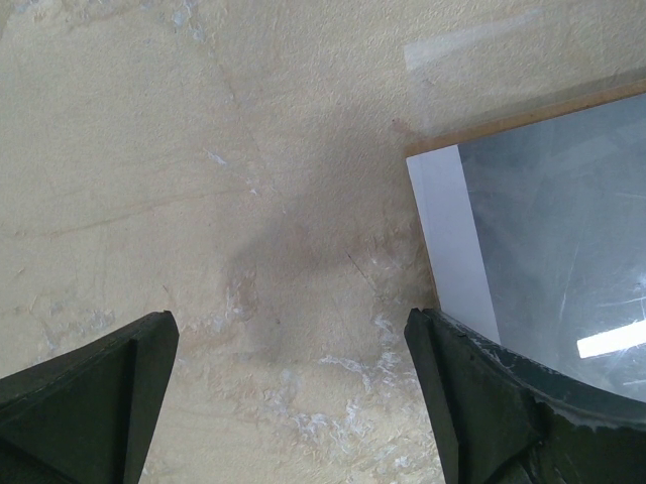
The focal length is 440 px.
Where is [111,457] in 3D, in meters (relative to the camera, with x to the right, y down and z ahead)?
(-0.050, 0.051, 0.101)

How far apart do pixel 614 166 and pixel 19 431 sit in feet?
0.489

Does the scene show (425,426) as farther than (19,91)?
No

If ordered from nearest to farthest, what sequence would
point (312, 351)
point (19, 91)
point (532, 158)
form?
point (532, 158) → point (312, 351) → point (19, 91)

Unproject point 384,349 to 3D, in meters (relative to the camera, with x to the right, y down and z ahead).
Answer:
(0.022, 0.039, 0.159)

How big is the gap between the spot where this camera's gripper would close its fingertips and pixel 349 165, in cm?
5.6

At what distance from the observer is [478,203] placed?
5.26 inches

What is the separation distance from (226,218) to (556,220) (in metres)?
0.115

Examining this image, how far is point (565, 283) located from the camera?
0.130 m

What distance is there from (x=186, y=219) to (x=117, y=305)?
2.41 inches

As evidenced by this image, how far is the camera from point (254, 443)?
0.192 m

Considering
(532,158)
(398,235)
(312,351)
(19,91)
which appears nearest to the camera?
(532,158)

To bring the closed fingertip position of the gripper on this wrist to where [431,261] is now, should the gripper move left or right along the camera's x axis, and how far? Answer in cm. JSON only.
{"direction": "right", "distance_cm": 4.5}

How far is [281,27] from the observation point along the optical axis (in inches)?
5.79

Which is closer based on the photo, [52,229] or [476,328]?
[476,328]

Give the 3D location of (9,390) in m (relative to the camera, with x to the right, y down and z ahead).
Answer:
(-0.058, 0.027, 0.078)

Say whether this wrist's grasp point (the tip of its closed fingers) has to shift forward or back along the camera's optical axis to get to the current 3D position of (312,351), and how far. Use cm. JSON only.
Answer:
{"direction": "forward", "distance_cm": 2.3}

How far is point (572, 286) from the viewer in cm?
13.0

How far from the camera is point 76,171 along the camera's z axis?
0.193m

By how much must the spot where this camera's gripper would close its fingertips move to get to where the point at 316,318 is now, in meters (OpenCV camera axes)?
(0.007, 0.003, 0.019)

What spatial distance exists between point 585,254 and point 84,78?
19.9 cm

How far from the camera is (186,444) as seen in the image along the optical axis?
0.678 feet

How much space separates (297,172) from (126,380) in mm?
87

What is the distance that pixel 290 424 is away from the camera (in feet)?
0.599

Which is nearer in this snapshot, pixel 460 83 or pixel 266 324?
pixel 460 83

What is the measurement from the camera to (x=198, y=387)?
19.6 cm
